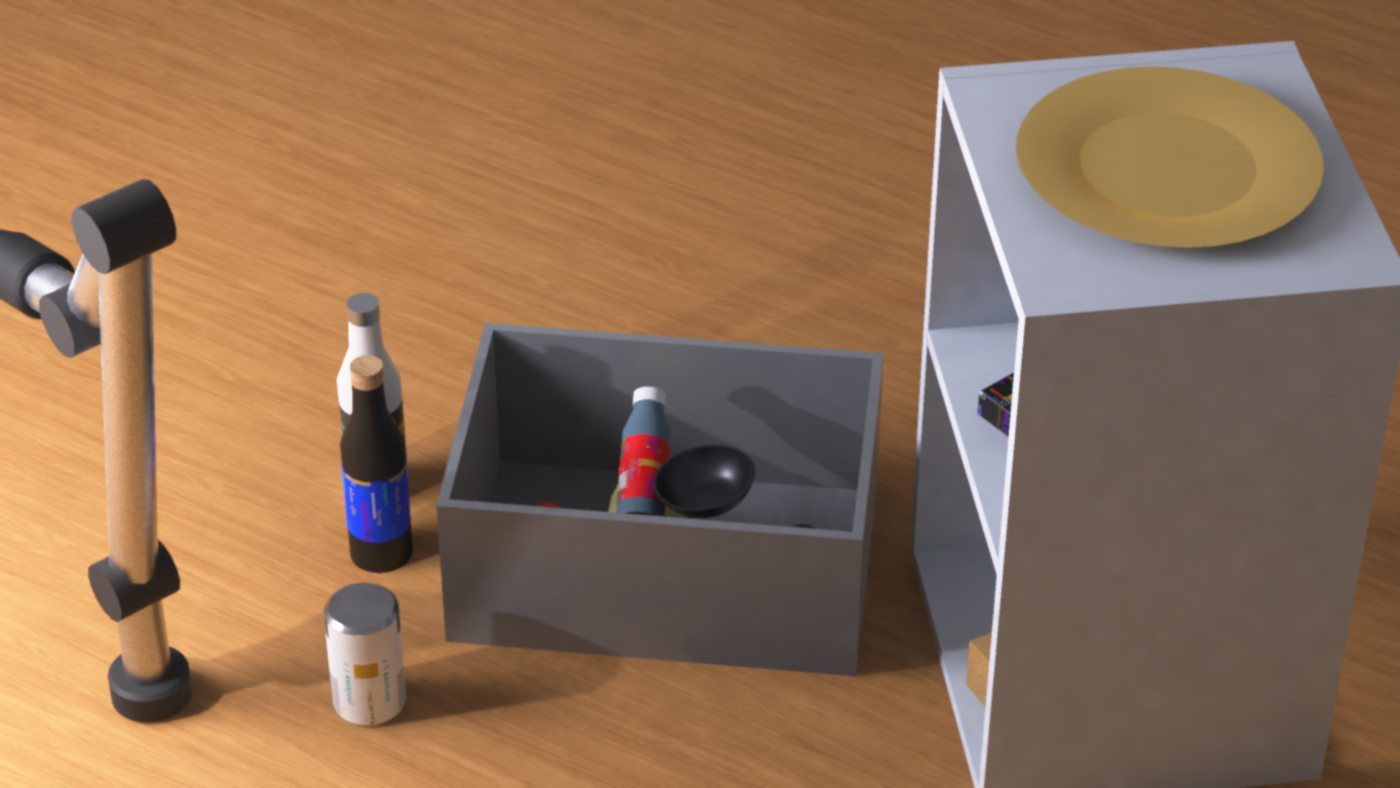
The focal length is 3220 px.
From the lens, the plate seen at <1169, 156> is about 2.61 metres away.
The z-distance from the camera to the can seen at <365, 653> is 2.83 metres.
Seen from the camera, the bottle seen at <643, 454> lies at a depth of 2.96 metres.
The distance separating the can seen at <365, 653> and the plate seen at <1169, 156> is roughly 0.83 metres.
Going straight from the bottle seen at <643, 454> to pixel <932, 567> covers 0.30 metres.
